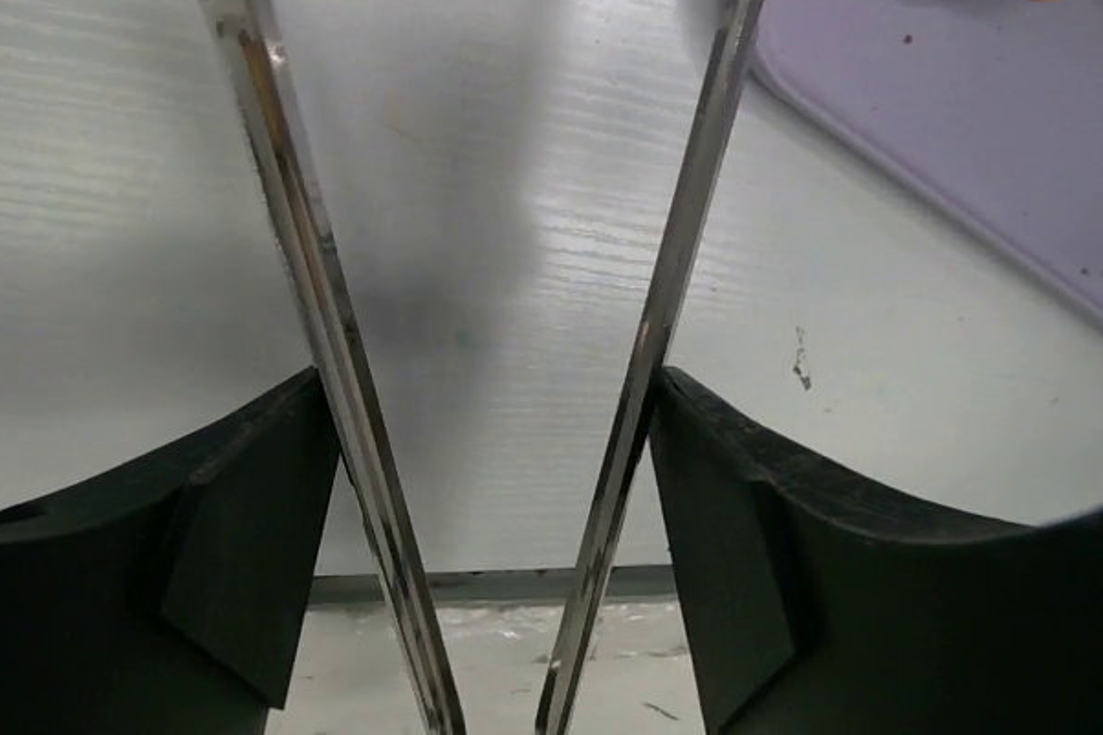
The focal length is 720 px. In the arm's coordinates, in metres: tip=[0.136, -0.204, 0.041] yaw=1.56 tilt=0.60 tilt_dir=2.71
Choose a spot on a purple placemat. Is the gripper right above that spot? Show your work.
Purple placemat: pixel (966, 85)
Where the gripper would land: (461, 324)
Error right in the image ≈ 0.140 m
Error up in the image ≈ 0.056 m
Image right, in the arm's axes = (cos(yaw), sin(yaw)) = (cos(1.56), sin(1.56)) = (0.011, 1.000)
Image up, in the arm's axes = (-sin(yaw), cos(yaw)) = (-1.000, 0.011)
Move = error right * image right + error up * image up = 0.140 * (0.011, 1.000) + 0.056 * (-1.000, 0.011) = (-0.054, 0.141) m
Target = tip + move = (0.136, -0.204) + (-0.054, 0.141) = (0.082, -0.063) m
Length of the move = sqrt((-0.054)^2 + 0.141^2) = 0.151 m
Lined up (within 0.02 m)? 0.151 >= 0.02, so no
